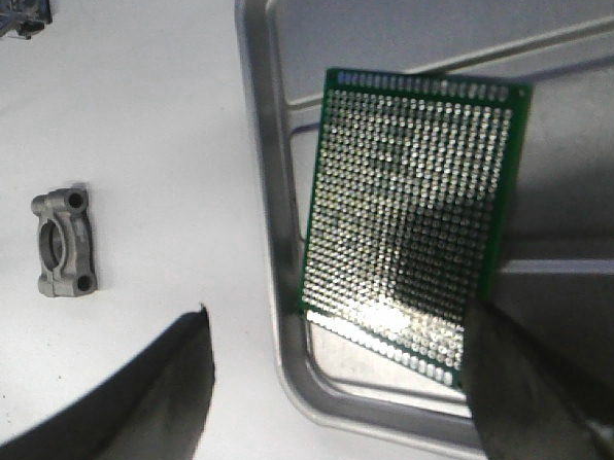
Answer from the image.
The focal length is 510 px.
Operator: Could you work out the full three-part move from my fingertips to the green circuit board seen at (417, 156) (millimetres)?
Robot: right: 21 mm, up: 36 mm, forward: 33 mm
